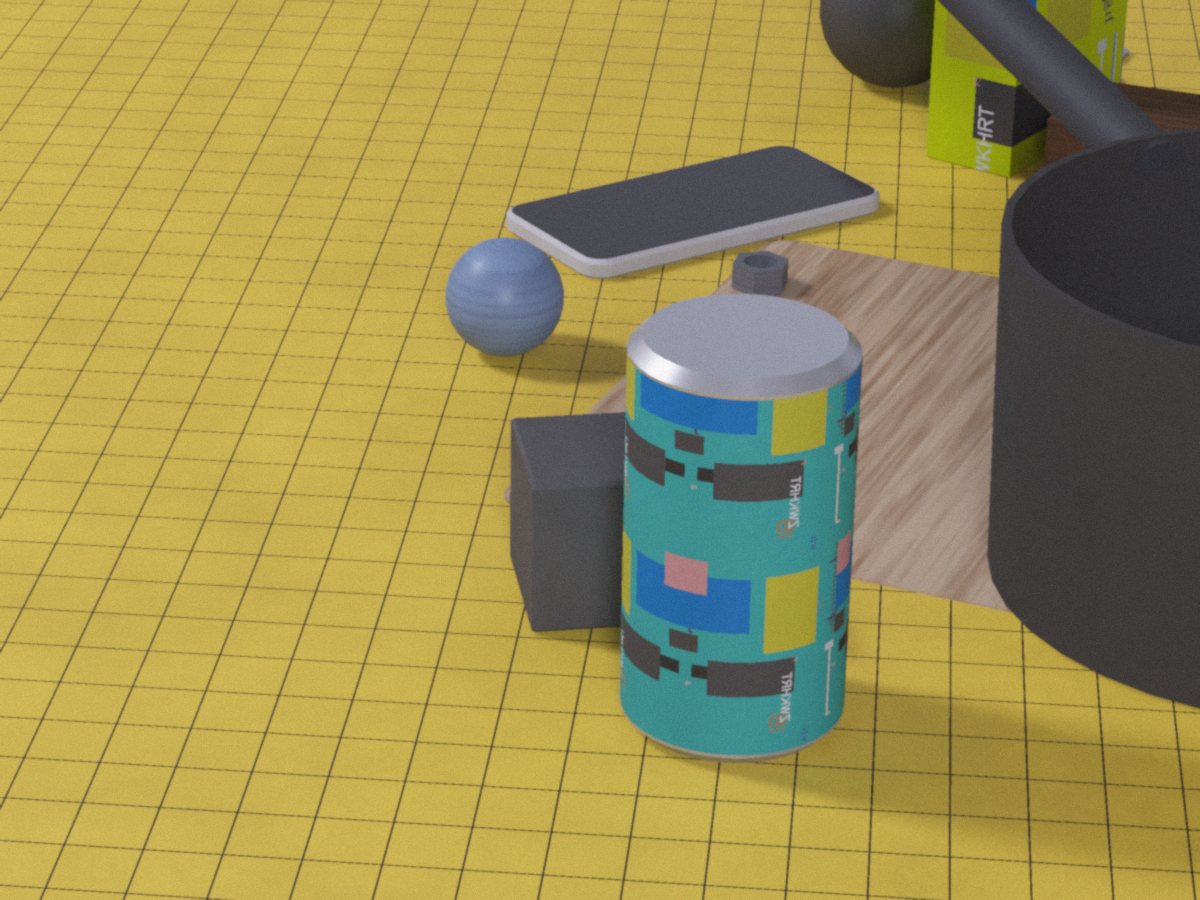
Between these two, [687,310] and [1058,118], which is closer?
[687,310]

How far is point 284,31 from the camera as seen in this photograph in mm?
1575

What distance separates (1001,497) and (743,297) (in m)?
0.133

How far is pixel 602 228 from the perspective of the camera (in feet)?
4.414

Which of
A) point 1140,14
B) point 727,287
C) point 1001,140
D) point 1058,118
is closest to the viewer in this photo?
point 1058,118

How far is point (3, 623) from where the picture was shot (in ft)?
3.509

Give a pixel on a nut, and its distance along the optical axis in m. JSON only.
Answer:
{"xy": [760, 273], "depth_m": 1.302}

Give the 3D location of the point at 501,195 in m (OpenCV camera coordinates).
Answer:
(-0.040, -0.102, 1.397)

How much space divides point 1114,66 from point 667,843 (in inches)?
24.16

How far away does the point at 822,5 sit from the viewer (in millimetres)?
1503

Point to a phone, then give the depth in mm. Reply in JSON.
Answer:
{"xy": [691, 211], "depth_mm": 1363}

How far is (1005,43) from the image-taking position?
3.937ft

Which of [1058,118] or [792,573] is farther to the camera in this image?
[1058,118]

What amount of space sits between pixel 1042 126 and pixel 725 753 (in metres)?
0.513

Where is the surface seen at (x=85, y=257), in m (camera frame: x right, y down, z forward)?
(-0.197, -0.074, 1.333)

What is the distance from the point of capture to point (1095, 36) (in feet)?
4.764

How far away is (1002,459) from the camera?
1.078 metres

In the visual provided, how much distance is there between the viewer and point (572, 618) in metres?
1.068

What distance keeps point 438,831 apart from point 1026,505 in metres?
0.218
